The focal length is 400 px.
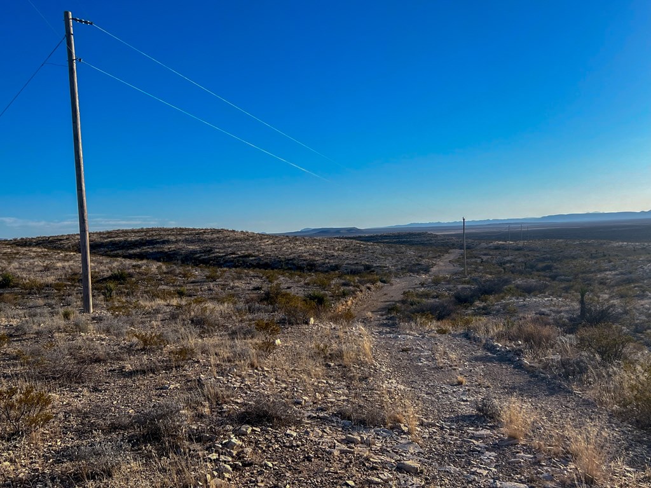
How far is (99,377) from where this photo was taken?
7496 millimetres

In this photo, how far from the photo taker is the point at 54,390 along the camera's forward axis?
22.0ft

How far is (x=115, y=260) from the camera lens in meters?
39.8

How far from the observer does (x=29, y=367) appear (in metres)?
7.81

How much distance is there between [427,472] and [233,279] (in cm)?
2674

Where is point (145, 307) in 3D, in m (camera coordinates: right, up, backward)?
(-7.35, -2.59, -16.47)

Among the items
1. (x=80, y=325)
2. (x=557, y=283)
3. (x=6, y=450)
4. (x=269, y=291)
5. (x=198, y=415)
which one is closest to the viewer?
(x=6, y=450)

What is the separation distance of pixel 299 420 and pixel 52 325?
10.1m

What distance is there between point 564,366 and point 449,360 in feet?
8.00

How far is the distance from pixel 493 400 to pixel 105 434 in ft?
19.1

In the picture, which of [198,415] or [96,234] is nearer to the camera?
[198,415]

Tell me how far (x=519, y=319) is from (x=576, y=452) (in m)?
12.9

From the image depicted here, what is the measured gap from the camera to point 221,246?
5694 cm

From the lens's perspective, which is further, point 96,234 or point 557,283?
point 96,234

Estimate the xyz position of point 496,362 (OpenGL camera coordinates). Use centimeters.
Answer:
(422, -292, -991)

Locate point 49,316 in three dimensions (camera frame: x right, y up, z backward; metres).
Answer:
(-9.53, -2.49, -13.88)

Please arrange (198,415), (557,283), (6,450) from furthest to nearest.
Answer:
(557,283), (198,415), (6,450)

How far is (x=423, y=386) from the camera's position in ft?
25.5

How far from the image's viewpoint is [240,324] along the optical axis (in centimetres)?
1313

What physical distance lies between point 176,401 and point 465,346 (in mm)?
8414

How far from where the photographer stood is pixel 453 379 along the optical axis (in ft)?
27.4

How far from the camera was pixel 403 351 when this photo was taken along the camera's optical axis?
10.8m

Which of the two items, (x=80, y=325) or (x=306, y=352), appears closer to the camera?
(x=306, y=352)
